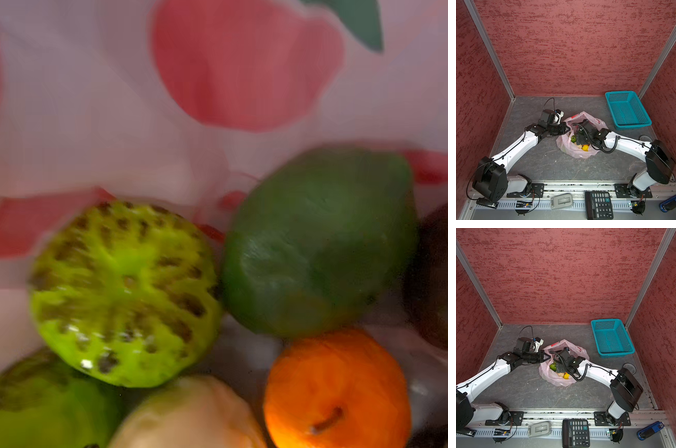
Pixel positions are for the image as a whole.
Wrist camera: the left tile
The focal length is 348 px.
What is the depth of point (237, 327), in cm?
18.3
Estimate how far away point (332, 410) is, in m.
0.137
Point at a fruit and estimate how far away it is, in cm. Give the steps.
Position in the image: (335, 405)
Edges: (266, 428), (407, 393)
Span in pixels = sqrt((407 - 266)^2 + (428 - 393)^2) = 145 px
Physical span: about 6.0 cm
Distance = focal length * physical span / span in pixels = 348 * 6.0 / 145 = 14.4 cm
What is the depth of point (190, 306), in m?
0.148
